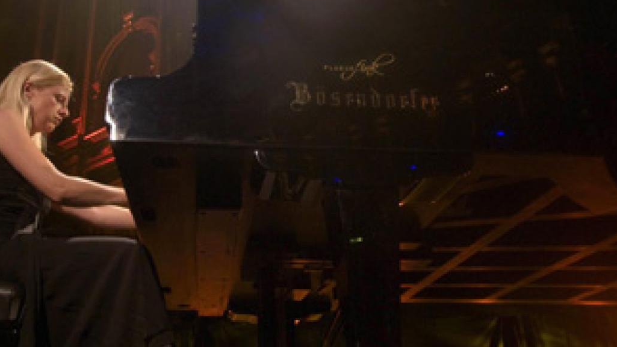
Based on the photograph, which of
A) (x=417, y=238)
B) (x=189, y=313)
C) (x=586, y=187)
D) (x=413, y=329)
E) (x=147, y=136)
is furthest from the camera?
(x=413, y=329)

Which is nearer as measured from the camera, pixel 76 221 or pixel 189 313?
pixel 189 313

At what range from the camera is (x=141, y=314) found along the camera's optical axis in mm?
1614

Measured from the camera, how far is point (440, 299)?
341cm

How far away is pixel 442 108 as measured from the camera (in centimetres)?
160

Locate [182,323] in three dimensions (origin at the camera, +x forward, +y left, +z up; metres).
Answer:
(5.22, 1.00, -1.21)

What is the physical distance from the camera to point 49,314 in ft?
5.30

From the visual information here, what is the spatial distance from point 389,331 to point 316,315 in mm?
2126

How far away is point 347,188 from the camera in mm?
1528

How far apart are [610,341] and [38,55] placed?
22.5ft

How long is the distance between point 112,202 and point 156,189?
21cm

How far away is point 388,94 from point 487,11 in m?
0.43

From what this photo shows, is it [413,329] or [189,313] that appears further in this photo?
[413,329]

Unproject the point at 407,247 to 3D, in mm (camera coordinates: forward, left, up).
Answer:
(2367, -377, -281)

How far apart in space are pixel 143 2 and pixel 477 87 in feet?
22.8

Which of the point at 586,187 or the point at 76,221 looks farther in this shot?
the point at 76,221

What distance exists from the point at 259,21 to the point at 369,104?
0.36 m

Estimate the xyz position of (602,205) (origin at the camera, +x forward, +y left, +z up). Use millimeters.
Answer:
(1895, -916, -101)

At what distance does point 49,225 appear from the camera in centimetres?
619

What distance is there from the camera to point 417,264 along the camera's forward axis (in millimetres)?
2693

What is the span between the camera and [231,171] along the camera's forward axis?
1.71 meters

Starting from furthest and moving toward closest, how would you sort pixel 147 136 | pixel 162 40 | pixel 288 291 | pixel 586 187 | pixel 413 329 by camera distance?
1. pixel 162 40
2. pixel 413 329
3. pixel 288 291
4. pixel 586 187
5. pixel 147 136

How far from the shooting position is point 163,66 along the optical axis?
23.7ft
